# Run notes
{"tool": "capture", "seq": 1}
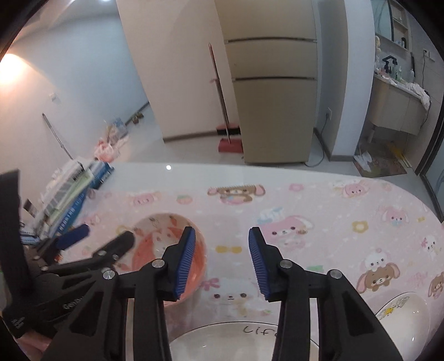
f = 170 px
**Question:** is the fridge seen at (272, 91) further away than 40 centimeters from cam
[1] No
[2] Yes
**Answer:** [2] Yes

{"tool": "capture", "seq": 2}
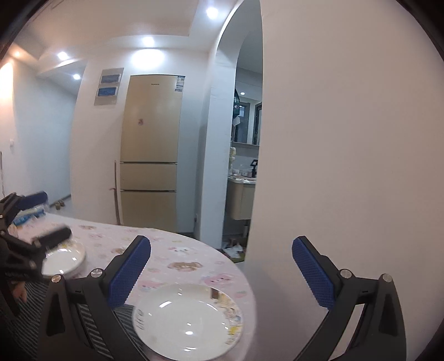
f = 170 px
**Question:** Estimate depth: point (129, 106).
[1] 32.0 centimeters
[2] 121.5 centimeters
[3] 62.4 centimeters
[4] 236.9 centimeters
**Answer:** [2] 121.5 centimeters

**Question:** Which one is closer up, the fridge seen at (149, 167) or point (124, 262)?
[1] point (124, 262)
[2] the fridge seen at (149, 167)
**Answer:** [1] point (124, 262)

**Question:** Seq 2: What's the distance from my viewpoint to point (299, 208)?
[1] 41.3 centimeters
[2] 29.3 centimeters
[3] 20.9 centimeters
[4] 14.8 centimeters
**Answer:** [1] 41.3 centimeters

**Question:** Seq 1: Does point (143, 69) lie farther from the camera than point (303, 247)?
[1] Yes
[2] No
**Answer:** [1] Yes

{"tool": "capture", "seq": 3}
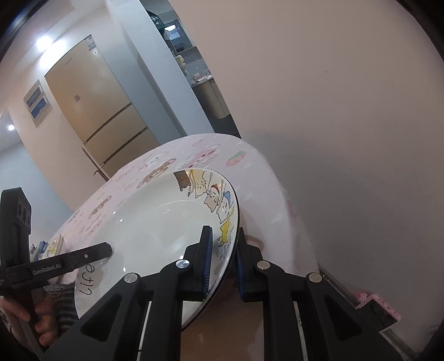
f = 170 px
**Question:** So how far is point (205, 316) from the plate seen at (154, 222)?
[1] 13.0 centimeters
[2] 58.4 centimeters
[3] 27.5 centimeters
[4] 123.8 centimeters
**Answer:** [1] 13.0 centimeters

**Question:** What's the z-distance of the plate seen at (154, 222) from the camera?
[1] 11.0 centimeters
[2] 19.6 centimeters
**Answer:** [2] 19.6 centimeters

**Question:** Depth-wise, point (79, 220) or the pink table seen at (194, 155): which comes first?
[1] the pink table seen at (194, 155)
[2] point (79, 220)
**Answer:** [1] the pink table seen at (194, 155)

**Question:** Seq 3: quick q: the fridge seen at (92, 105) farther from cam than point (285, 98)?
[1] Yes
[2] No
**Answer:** [1] Yes

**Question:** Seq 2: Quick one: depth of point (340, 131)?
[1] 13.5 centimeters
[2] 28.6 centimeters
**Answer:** [2] 28.6 centimeters

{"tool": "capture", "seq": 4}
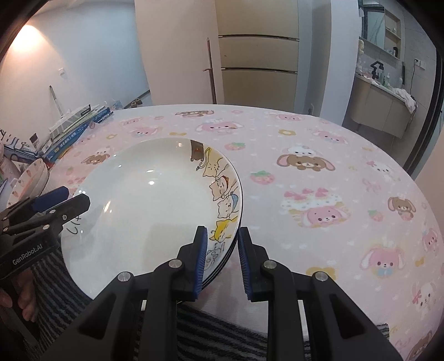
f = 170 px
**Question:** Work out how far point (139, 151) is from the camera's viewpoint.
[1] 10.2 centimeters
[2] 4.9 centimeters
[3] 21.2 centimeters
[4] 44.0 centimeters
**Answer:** [3] 21.2 centimeters

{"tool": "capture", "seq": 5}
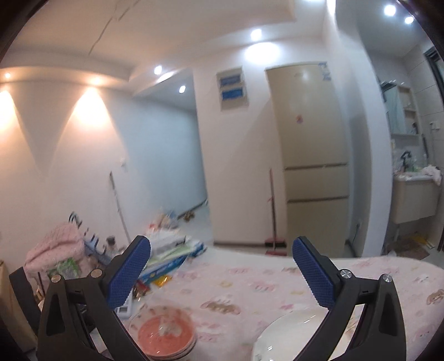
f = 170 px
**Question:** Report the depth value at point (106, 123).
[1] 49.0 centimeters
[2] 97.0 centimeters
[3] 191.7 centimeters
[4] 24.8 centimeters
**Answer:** [3] 191.7 centimeters

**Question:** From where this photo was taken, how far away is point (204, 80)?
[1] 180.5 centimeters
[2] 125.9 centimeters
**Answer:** [1] 180.5 centimeters

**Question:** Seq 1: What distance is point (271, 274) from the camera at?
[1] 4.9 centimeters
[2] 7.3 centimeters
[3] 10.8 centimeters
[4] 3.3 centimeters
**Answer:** [2] 7.3 centimeters

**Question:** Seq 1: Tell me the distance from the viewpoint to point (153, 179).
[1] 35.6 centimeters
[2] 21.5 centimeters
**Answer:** [1] 35.6 centimeters

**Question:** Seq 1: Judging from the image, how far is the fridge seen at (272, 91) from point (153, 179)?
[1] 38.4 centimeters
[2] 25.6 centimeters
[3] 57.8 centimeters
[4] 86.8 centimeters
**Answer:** [4] 86.8 centimeters

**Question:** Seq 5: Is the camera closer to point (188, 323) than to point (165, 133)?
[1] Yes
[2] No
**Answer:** [1] Yes

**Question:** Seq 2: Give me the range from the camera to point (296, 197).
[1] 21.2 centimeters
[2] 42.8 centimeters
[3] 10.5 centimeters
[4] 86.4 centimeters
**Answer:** [2] 42.8 centimeters

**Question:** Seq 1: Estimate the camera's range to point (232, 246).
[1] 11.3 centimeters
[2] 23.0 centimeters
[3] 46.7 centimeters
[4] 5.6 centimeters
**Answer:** [2] 23.0 centimeters

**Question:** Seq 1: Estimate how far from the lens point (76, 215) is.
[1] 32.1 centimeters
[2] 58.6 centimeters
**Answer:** [1] 32.1 centimeters

